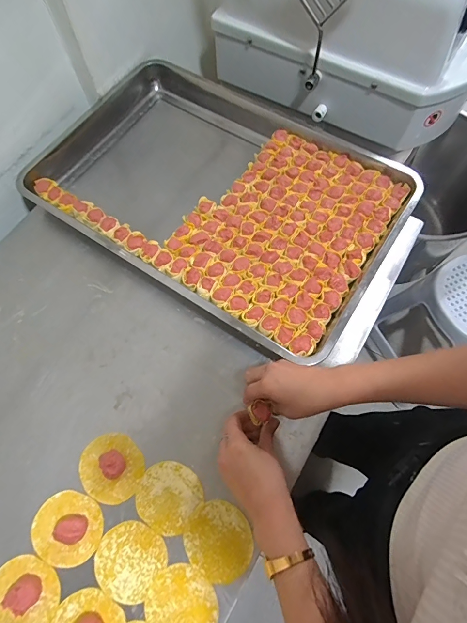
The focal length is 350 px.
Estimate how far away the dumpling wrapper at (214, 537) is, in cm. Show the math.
Opposite edges: (218, 499), (218, 584)
True size ≈ 10.5 cm
Size in the image = 584 − 499 = 85 px
Distance from the camera = focal length × true size / size in the image = 350 × 10.5 / 85 = 43.2 cm
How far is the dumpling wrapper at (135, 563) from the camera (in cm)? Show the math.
Opposite edges: (150, 527), (106, 593)
True size ≈ 9.6 cm
Size in the image = √((150 − 106)² + (593 − 527)²) = 79 px
Distance from the camera = focal length × true size / size in the image = 350 × 9.6 / 79 = 42.5 cm
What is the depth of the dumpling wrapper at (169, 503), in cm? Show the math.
Opposite edges: (188, 467), (147, 524)
True size ≈ 9.0 cm
Size in the image = √((188 − 147)² + (524 − 467)²) = 70 px
Distance from the camera = focal length × true size / size in the image = 350 × 9.0 / 70 = 45.0 cm
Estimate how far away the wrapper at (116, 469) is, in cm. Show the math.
Opposite edges: (112, 433), (112, 505)
True size ≈ 9.4 cm
Size in the image = 505 − 433 = 72 px
Distance from the camera = focal length × true size / size in the image = 350 × 9.4 / 72 = 45.7 cm
